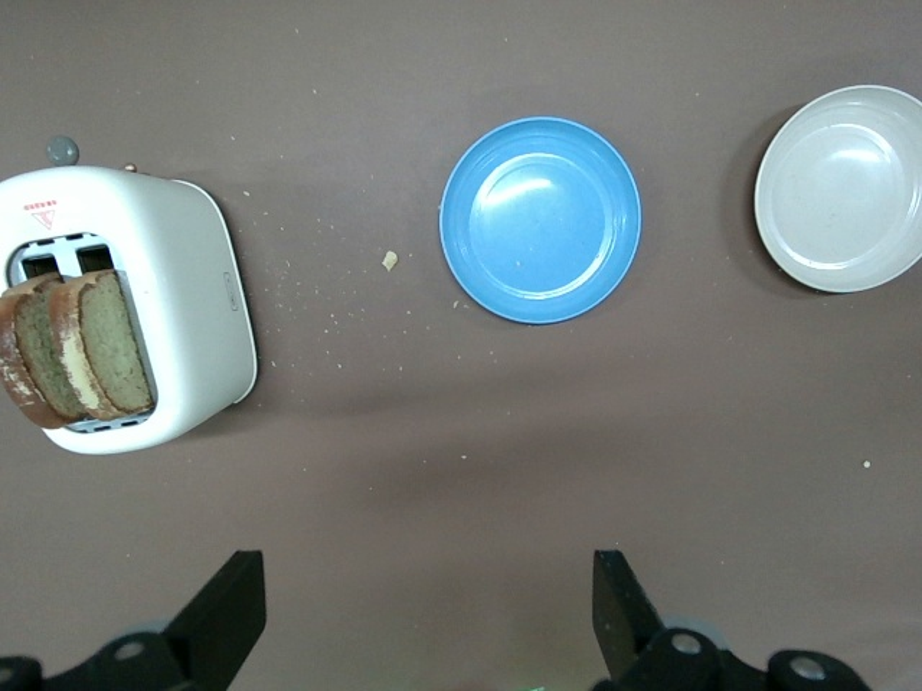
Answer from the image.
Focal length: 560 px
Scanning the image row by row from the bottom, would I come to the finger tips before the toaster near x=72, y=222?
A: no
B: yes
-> B: yes
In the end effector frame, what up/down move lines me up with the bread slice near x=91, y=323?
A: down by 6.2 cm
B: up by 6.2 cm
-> B: up by 6.2 cm
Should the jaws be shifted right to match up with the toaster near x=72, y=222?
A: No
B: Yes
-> A: No
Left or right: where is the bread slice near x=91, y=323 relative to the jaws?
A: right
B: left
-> B: left
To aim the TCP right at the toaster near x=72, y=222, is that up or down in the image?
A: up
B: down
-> A: up
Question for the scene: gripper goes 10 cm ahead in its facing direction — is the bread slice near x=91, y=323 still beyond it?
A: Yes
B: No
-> A: Yes
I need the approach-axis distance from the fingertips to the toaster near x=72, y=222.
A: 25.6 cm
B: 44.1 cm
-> A: 25.6 cm
